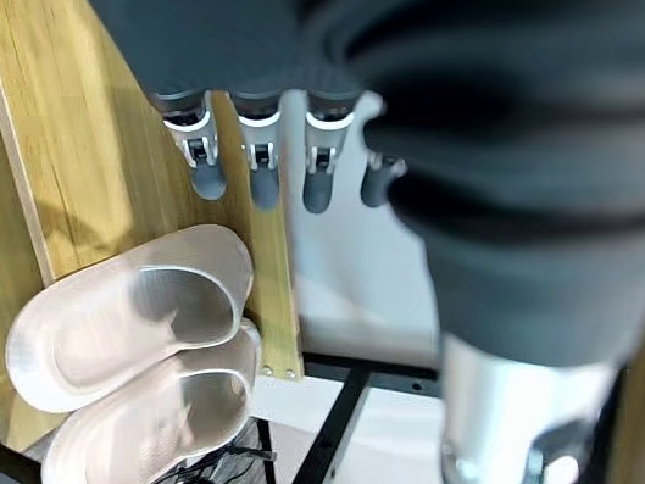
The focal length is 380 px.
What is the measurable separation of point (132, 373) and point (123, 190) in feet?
0.536

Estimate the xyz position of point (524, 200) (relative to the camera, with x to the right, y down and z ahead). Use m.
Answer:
(0.030, -0.006, 0.056)

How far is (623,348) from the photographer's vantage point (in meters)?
0.066

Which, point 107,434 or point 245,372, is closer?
point 107,434

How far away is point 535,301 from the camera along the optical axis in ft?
0.200

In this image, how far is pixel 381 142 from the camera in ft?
0.228

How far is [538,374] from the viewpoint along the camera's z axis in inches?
2.67

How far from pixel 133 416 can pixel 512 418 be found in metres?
0.338

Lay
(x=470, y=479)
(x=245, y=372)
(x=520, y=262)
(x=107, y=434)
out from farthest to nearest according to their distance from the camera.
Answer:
(x=245, y=372)
(x=107, y=434)
(x=470, y=479)
(x=520, y=262)

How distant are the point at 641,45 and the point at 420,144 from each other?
0.093 ft

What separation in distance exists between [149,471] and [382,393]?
0.973 feet

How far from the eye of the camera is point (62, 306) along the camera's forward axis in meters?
0.290

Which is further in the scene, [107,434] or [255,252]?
[255,252]

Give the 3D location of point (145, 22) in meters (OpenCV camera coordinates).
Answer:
(-0.034, -0.042, 0.075)

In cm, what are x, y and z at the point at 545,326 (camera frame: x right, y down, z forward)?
(3.7, 1.4, 6.3)

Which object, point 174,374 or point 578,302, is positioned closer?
point 578,302

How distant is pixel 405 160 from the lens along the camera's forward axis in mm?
68

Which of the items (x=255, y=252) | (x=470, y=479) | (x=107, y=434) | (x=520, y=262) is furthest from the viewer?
(x=255, y=252)

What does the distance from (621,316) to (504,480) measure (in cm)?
4.5

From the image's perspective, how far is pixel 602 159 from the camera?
50 millimetres

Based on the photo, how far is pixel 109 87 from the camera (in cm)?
33.0

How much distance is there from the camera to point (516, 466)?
0.078 meters

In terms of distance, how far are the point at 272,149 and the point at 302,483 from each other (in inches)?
11.83
